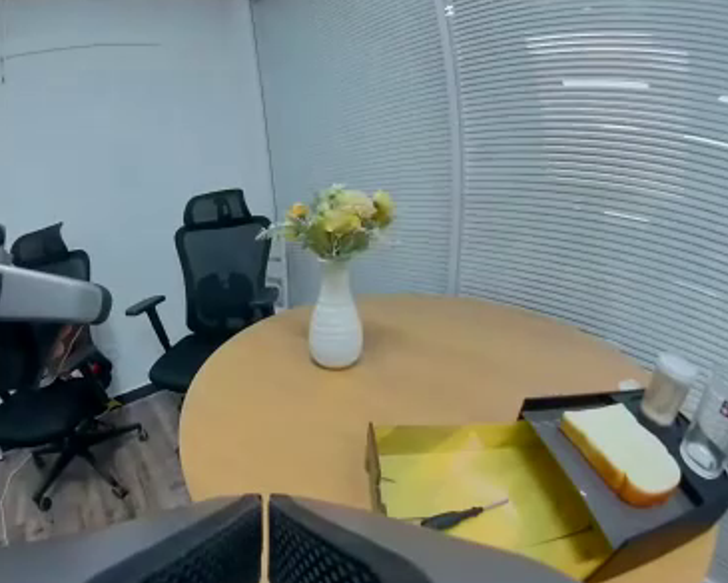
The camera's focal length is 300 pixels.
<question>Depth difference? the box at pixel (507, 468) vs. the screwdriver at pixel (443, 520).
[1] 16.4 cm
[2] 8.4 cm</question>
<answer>2</answer>
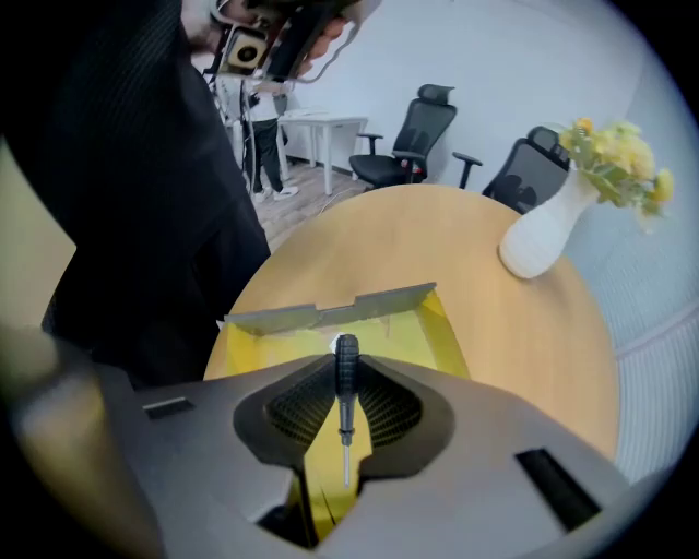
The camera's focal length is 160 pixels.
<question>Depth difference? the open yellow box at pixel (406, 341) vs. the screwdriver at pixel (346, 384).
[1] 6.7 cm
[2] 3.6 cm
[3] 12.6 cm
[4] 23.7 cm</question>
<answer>1</answer>
